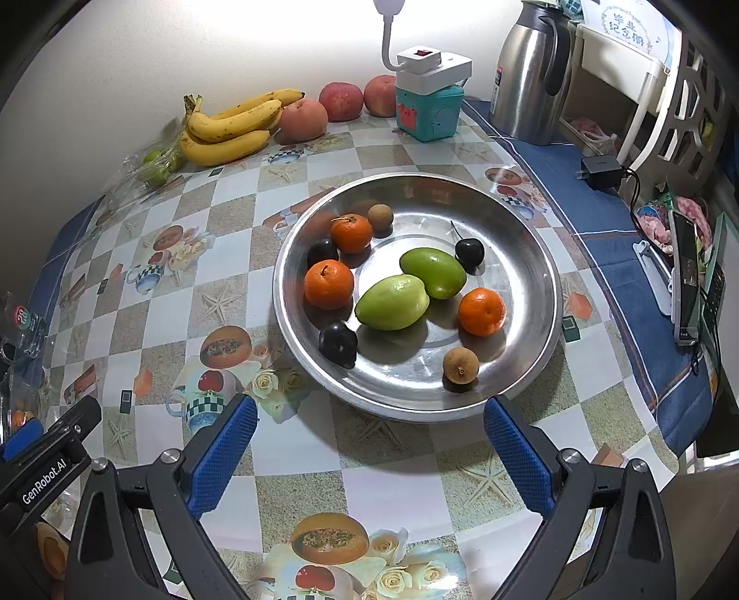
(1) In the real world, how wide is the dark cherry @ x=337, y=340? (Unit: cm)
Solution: 3 centimetres
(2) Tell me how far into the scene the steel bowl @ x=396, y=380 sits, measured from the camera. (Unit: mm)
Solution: 204 millimetres
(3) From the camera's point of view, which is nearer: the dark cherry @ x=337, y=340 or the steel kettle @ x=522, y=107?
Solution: the dark cherry
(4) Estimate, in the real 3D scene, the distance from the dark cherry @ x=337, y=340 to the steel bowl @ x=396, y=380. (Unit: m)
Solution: 0.05 metres
